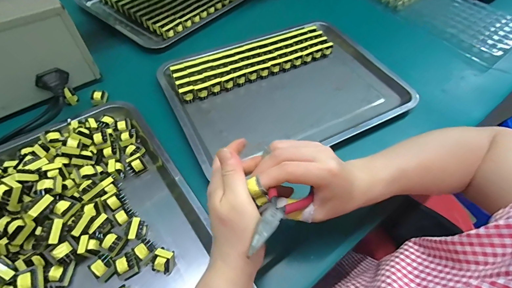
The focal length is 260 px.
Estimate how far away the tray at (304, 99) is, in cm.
46.8
